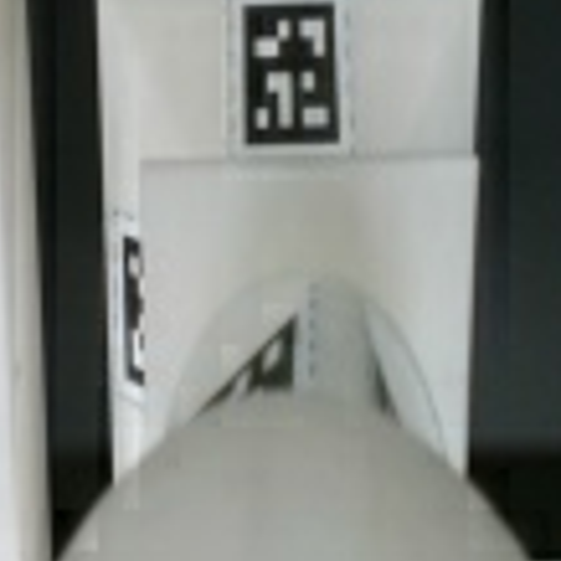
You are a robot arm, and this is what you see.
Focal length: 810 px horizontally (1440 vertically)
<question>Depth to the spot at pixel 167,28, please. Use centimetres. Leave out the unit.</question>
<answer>18.2</answer>
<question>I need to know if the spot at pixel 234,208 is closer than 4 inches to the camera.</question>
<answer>no</answer>
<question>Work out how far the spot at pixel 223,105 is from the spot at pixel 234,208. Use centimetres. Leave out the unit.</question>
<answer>4.8</answer>
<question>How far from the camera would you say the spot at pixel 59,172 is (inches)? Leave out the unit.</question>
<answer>7.6</answer>
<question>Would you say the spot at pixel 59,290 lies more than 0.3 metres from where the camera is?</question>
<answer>no</answer>
